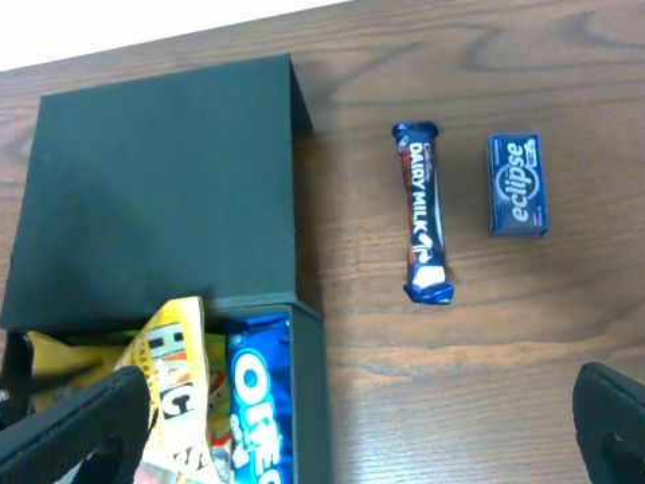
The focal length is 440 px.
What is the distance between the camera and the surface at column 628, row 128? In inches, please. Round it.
Close to 13 inches.
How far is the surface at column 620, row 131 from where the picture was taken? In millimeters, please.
About 327 millimeters from the camera.
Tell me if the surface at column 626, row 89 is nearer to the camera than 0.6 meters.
Yes
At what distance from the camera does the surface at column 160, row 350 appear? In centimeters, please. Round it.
Roughly 26 centimeters.
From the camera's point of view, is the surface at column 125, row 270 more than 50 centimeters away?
No
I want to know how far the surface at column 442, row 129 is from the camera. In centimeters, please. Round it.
Its depth is about 36 centimeters.
